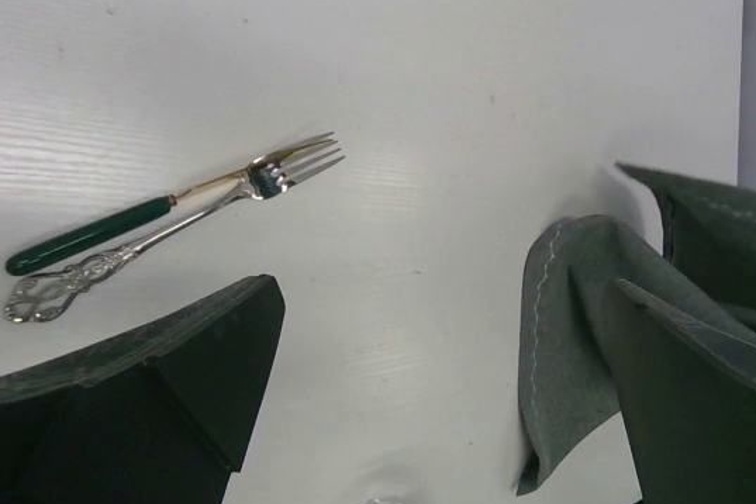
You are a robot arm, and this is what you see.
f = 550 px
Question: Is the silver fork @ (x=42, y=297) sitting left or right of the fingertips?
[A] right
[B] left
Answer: [B] left

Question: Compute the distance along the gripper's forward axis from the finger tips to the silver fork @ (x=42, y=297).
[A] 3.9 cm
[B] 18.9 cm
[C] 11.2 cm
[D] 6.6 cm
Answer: [D] 6.6 cm

